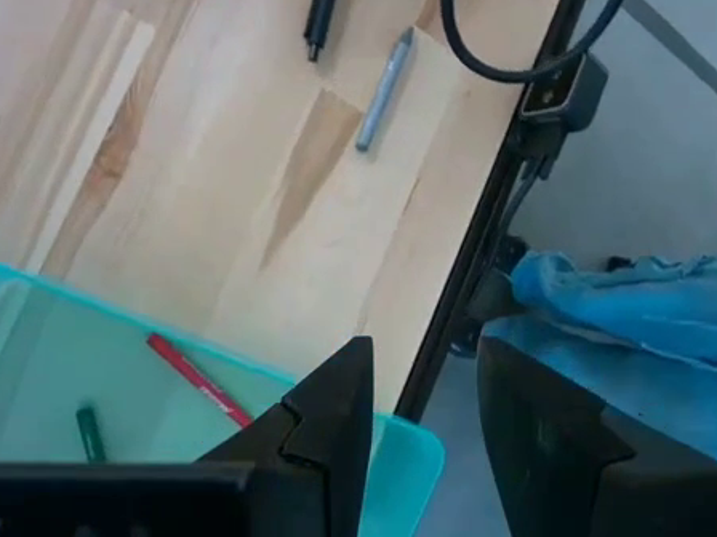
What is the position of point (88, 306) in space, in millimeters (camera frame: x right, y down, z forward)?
(-146, 21, 287)

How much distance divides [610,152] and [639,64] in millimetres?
303

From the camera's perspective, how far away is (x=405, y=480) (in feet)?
1.05

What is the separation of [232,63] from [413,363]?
8.90 inches

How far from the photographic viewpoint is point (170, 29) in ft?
0.96

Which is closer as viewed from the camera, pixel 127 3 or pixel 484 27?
pixel 127 3

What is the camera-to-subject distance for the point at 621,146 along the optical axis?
156.7cm

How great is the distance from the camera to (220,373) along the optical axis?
1.038ft

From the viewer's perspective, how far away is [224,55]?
0.30 meters

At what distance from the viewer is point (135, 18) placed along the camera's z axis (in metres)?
0.29

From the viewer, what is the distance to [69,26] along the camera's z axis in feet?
0.91

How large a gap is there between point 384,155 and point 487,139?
0.08 m

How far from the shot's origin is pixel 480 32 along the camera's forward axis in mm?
363

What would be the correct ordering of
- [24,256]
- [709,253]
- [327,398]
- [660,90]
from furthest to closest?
[709,253]
[660,90]
[24,256]
[327,398]

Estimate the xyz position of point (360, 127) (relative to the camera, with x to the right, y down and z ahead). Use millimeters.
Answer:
(2, -91, 337)

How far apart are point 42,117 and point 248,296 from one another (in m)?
0.14

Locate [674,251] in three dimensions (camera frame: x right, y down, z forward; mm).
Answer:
(1065, -56, 1683)

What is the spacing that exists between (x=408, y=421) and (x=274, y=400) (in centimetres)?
10.0

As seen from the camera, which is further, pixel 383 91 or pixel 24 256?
pixel 383 91

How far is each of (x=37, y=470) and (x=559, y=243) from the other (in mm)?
1593

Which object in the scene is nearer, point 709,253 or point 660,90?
point 660,90

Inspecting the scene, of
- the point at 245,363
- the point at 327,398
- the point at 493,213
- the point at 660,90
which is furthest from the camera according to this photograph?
the point at 660,90

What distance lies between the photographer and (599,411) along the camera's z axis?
7.0cm
